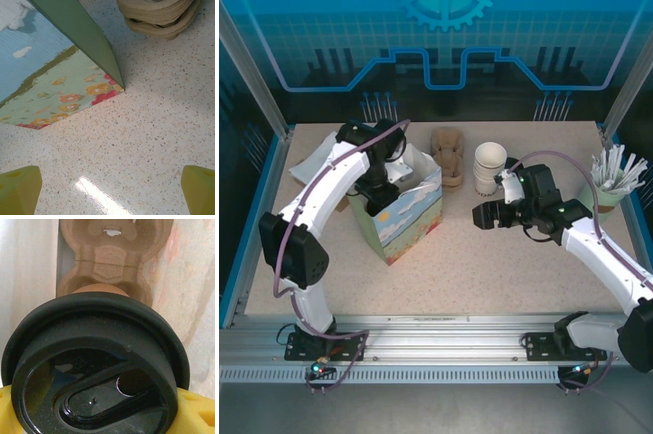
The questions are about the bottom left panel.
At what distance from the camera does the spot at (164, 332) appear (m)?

0.081 m.

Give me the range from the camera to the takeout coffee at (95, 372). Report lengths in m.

0.073 m.

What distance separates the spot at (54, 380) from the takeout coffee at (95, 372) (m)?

0.017 m.

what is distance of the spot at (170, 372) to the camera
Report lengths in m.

0.076 m.

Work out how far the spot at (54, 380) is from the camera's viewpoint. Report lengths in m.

0.074 m.

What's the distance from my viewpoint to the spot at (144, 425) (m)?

0.081 m.

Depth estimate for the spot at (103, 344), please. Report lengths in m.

0.064 m.

